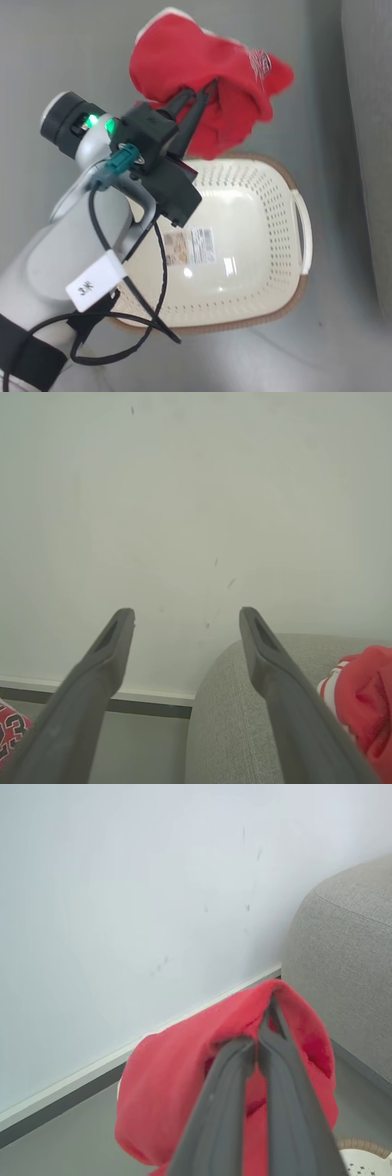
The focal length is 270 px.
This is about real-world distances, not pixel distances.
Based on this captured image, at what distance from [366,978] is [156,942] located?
32.3cm

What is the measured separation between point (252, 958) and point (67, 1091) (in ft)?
1.401

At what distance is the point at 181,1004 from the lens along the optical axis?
0.542 m

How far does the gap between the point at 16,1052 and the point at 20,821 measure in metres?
0.301

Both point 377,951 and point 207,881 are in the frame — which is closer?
point 377,951

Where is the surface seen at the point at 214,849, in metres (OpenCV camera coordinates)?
(0.031, -0.205, 0.424)

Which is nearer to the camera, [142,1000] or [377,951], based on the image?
[377,951]

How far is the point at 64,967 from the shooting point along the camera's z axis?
1.325ft

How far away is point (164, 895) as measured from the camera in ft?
1.382

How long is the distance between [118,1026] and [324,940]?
37.2cm

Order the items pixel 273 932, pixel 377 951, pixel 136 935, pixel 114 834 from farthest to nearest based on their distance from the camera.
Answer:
pixel 273 932 → pixel 136 935 → pixel 114 834 → pixel 377 951

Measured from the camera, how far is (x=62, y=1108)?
0.505 meters

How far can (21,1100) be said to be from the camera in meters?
0.466

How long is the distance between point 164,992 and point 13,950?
0.735ft

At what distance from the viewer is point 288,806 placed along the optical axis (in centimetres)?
44.6

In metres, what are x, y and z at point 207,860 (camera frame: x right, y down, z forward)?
(0.019, -0.190, 0.426)

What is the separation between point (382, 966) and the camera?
0.295 meters

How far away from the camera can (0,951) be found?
0.359 meters

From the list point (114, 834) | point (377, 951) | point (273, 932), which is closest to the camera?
point (377, 951)

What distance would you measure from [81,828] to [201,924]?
0.214 m

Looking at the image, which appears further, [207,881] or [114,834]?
[207,881]

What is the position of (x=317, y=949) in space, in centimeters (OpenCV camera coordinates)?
(18.4, -4.8, 37.5)

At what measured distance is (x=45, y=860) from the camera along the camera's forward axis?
1.106ft
